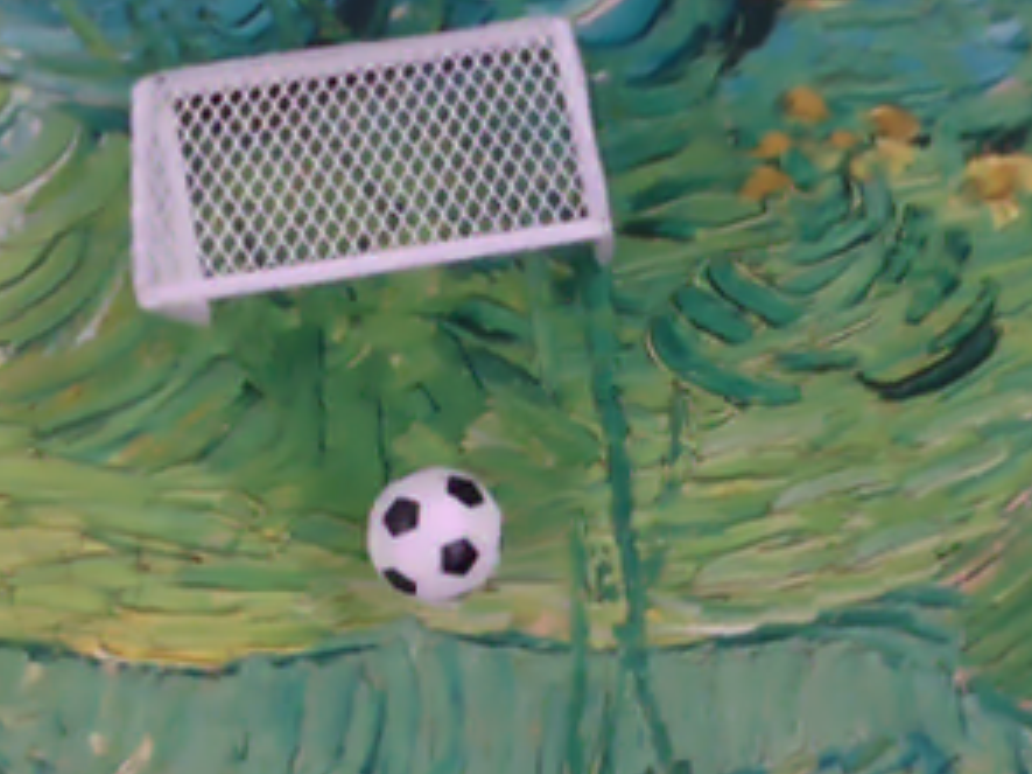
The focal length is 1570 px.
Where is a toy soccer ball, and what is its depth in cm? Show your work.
Position in the image: (435, 513)
Opposite edges: (369, 537), (498, 537)
Size in pixels = 498 - 369 = 129 px
Real size ≈ 3.3 cm
Depth = focal length × real size / size in pixels = 1570 × 3.3 / 129 = 40.2 cm
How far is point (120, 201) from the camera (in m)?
0.431
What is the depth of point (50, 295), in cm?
43.1
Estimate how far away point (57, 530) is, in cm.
43.2
